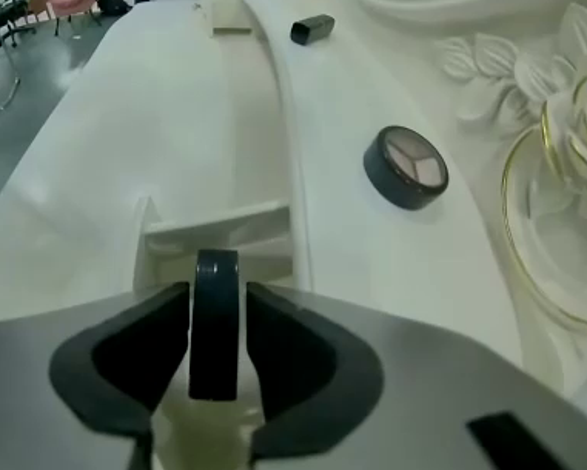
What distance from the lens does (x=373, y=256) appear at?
12.3 cm

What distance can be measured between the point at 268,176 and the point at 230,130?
0.07 meters

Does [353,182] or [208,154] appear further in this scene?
[208,154]

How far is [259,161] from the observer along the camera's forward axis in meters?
0.23

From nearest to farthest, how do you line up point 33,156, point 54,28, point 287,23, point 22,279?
point 22,279
point 33,156
point 287,23
point 54,28

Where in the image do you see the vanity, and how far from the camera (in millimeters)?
(171, 120), 216 millimeters

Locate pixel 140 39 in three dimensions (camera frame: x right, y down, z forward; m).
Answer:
(-0.268, -0.364, 0.268)

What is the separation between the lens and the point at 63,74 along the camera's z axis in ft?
3.00

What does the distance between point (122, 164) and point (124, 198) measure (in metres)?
0.04

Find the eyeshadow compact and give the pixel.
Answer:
[405, 165]

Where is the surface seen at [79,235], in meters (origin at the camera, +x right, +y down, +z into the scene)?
(-0.172, 0.011, 0.142)

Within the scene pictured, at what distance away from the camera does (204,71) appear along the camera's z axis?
0.27 metres

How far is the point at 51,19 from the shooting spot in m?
1.01

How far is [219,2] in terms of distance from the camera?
0.29 m

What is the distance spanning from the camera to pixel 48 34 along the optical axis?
971 millimetres

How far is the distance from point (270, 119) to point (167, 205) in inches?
6.43

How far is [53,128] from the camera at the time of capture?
155 millimetres

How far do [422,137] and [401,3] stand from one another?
14.2 cm

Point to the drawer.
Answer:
[236, 228]

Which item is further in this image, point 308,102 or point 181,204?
point 181,204
